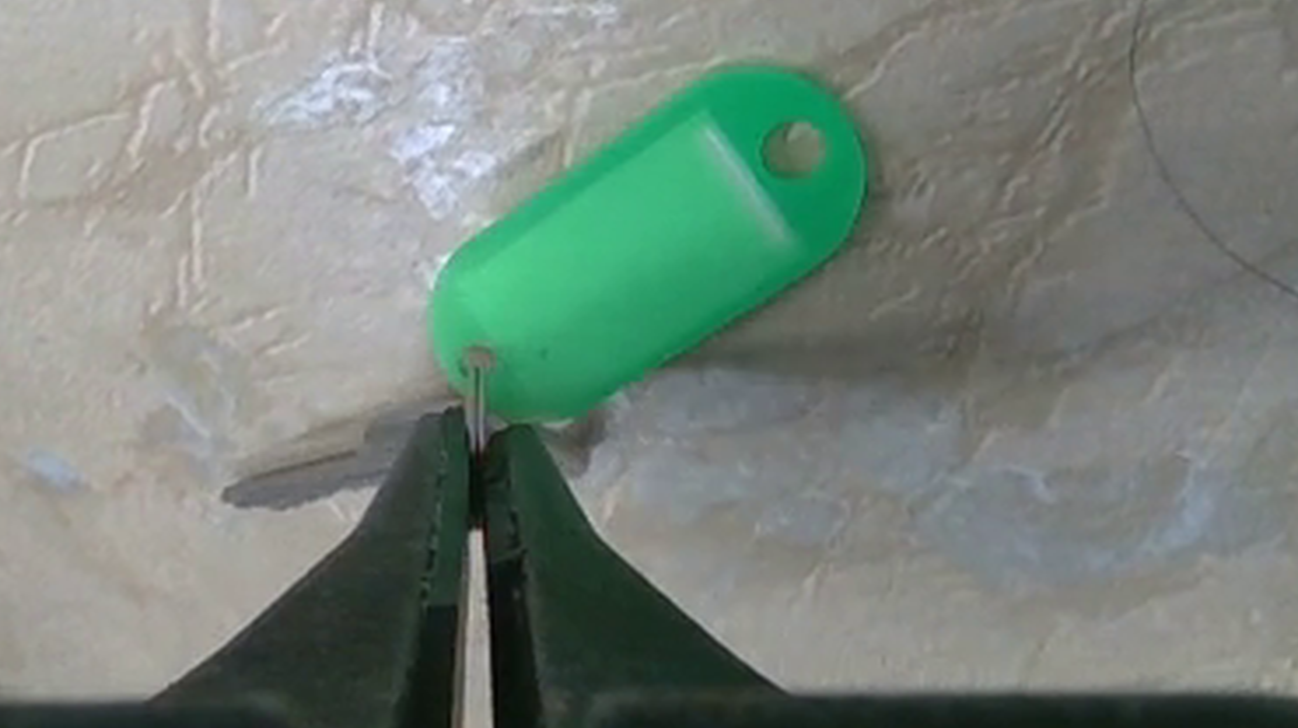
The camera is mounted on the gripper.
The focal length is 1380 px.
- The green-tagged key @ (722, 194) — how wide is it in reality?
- 2.2 cm
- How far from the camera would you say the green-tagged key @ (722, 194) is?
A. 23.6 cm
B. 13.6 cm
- B. 13.6 cm
